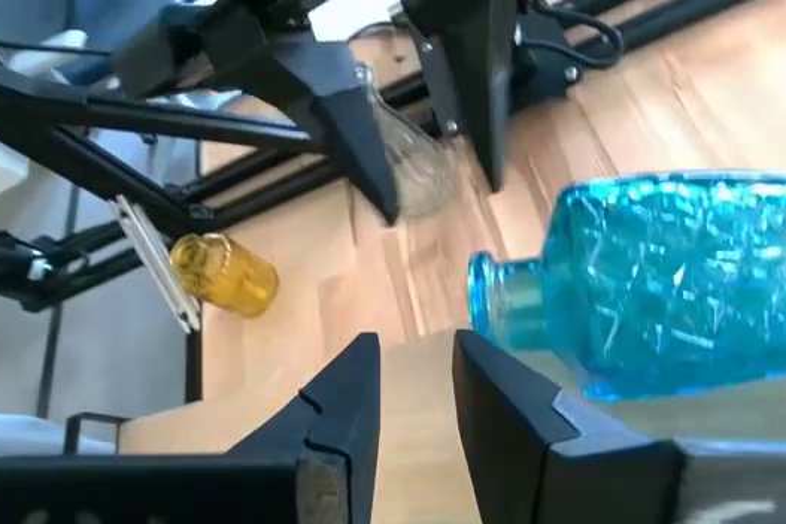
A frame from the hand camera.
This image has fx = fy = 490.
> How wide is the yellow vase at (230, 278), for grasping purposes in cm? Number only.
6.0
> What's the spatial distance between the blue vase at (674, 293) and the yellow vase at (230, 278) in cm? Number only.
36.2
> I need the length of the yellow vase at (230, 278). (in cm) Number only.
10.4
